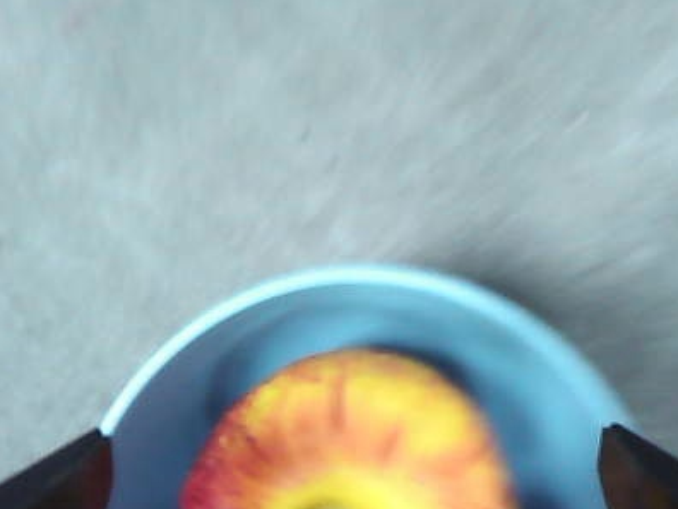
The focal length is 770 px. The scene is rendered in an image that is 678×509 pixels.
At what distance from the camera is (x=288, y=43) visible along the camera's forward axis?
0.758 feet

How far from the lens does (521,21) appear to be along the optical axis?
0.744 feet

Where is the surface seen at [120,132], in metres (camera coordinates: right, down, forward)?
(-0.064, -0.036, 0.230)

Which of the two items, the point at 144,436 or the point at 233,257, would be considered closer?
the point at 144,436

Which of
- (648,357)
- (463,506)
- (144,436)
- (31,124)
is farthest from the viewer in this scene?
(31,124)

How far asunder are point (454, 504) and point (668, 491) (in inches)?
2.22

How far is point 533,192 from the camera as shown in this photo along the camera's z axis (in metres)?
0.219

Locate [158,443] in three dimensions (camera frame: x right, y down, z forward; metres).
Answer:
(-0.041, 0.043, 0.175)

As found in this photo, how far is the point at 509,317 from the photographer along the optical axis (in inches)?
6.23

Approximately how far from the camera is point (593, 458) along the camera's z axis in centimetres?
17.1

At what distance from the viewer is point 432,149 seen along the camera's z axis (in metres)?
0.223

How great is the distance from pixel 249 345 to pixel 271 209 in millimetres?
53

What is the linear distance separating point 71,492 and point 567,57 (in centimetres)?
18.0

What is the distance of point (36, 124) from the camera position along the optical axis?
233 mm

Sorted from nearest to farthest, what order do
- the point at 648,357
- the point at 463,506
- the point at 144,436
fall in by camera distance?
the point at 463,506, the point at 144,436, the point at 648,357

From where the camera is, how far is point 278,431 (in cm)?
15.4

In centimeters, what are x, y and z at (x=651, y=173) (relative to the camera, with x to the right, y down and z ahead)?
(8.8, -2.3, 21.7)

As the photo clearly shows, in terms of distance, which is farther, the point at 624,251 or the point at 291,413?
the point at 624,251

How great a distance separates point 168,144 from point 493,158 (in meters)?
0.095

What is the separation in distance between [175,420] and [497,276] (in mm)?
96

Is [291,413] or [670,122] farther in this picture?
[670,122]

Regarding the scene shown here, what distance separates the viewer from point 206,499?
152 millimetres

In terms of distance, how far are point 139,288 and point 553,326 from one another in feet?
0.387
